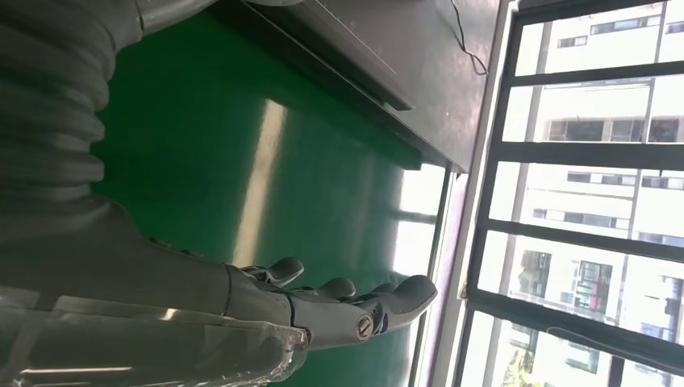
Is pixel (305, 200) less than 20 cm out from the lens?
nope
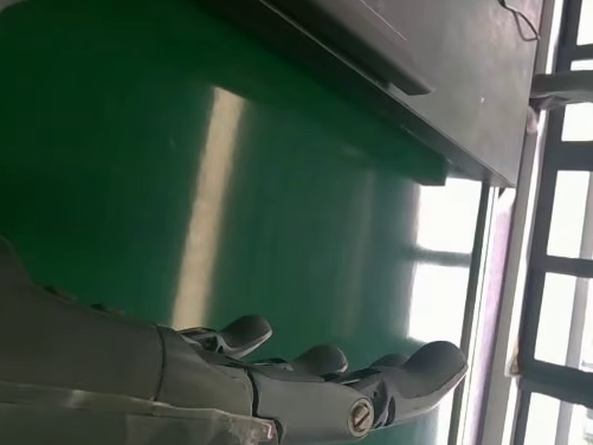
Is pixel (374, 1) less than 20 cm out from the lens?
nope
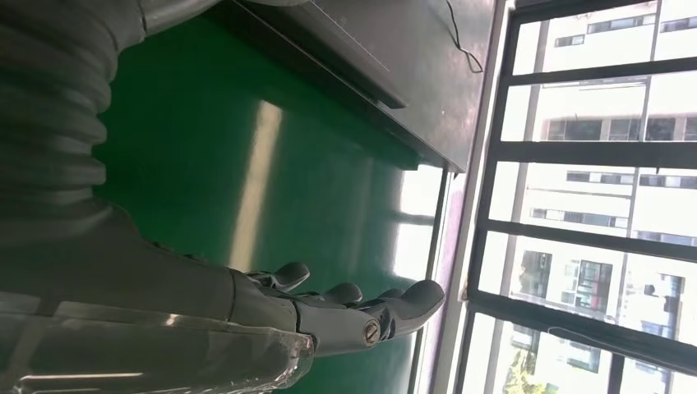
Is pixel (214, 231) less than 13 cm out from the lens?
nope
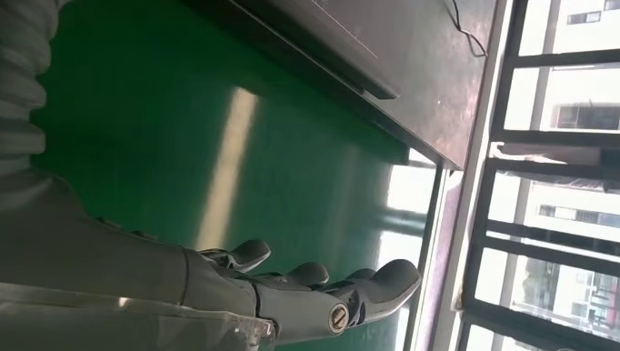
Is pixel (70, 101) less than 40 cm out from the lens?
yep
